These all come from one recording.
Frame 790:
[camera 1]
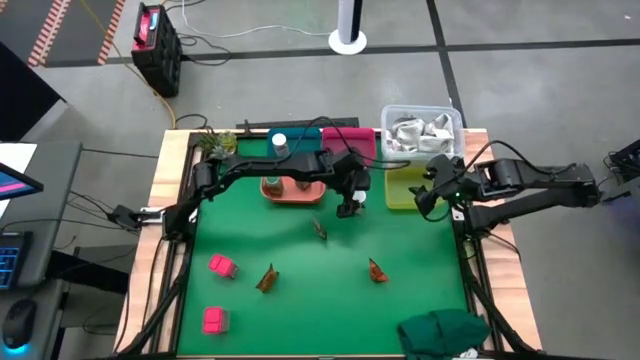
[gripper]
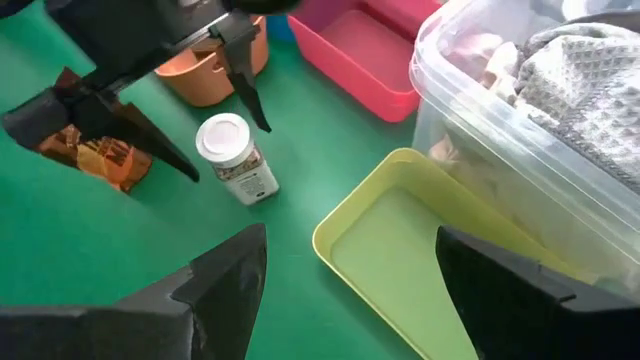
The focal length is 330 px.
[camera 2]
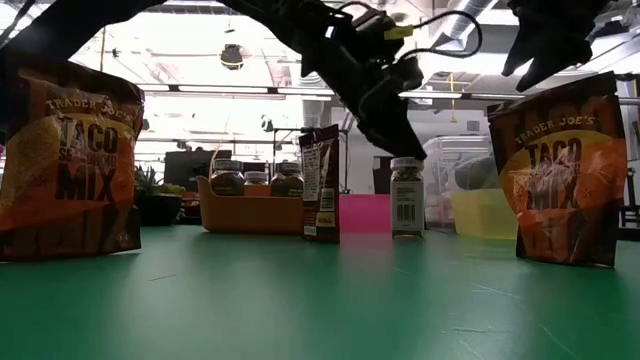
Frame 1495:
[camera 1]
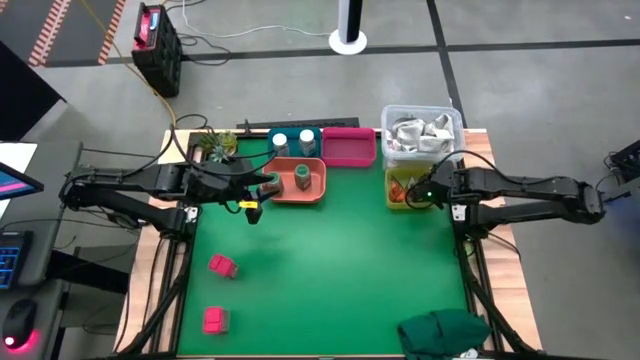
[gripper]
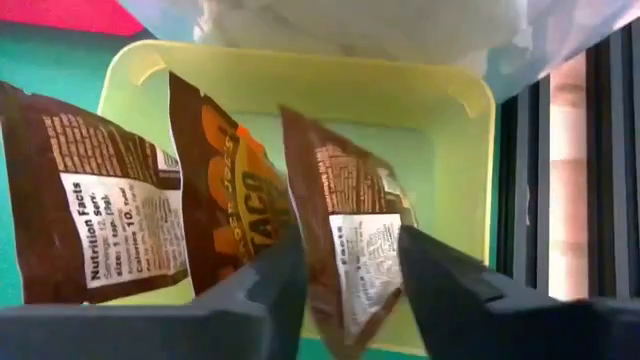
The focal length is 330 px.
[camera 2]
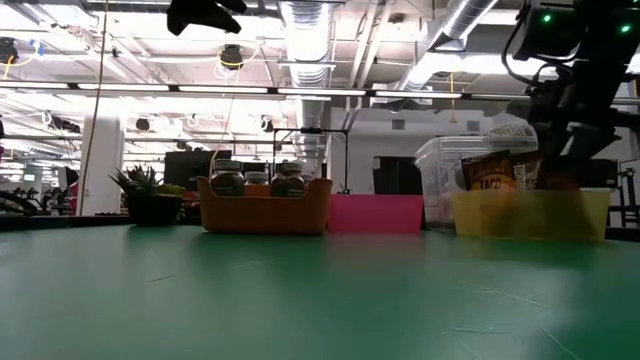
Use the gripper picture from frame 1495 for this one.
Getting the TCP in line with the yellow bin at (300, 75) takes 0.024 meters to the left and 0.049 meters up.
